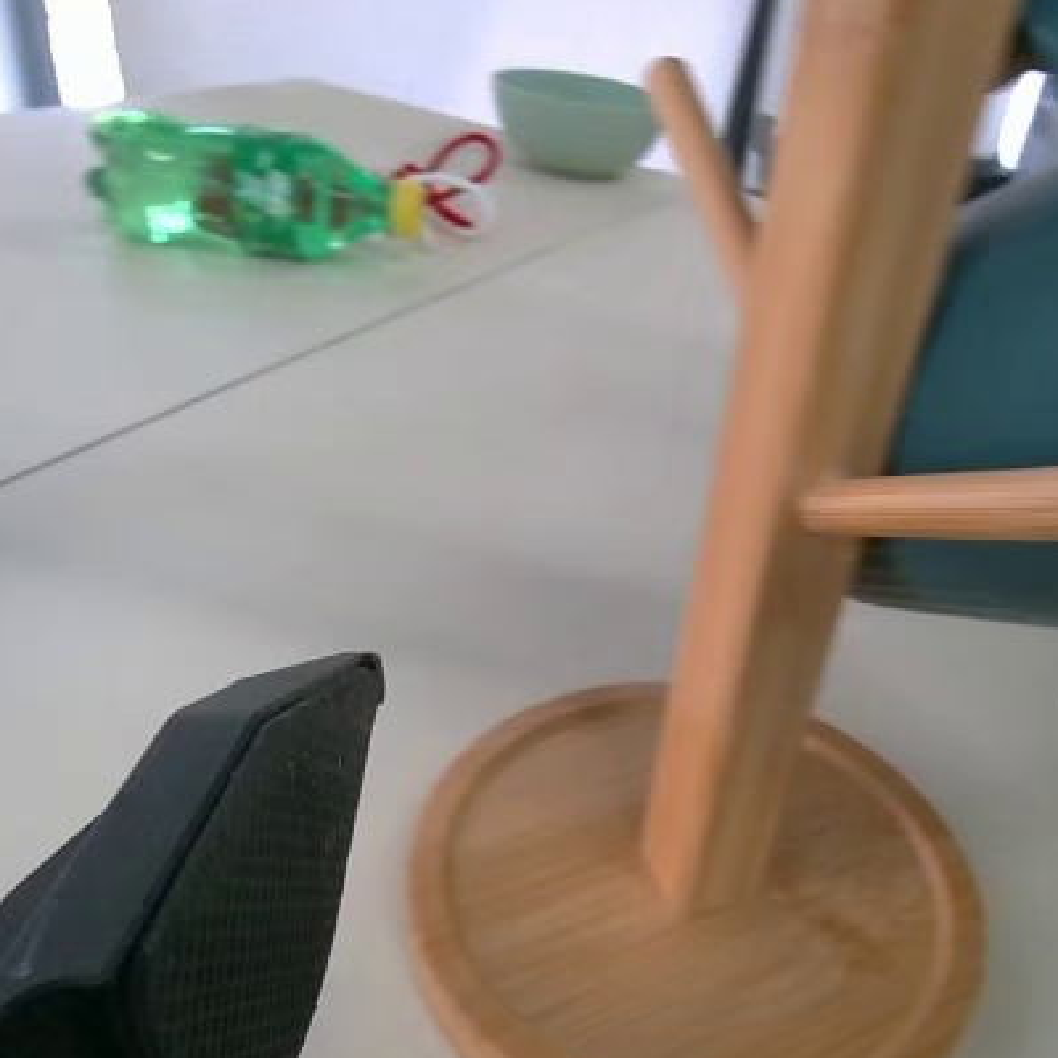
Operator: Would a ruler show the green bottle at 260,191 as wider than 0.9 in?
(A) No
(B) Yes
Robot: (B)
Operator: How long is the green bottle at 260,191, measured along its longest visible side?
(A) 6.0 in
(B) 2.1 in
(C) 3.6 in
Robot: (A)
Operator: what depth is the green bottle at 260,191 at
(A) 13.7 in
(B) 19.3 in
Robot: (B)
